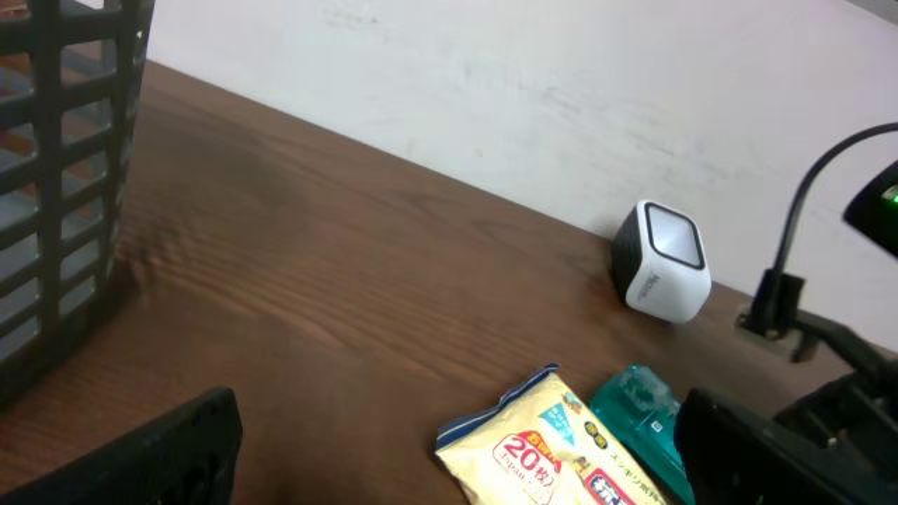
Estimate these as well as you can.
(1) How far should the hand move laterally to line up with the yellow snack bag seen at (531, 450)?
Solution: About 4.5 centimeters right.
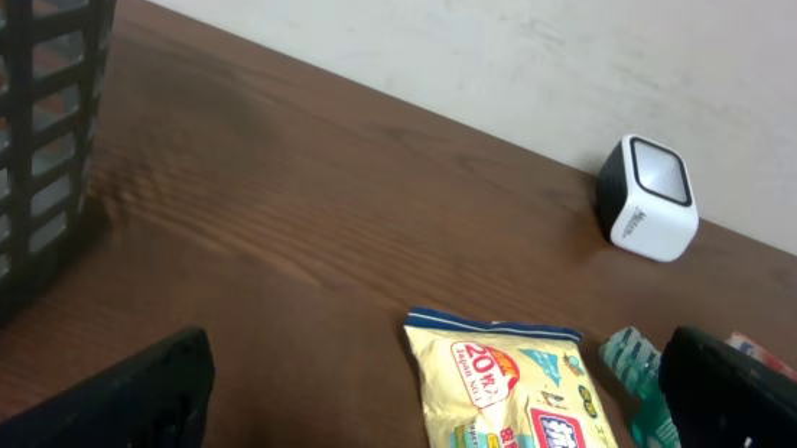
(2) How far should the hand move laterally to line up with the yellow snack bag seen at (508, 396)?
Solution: About 4.4 centimeters right.
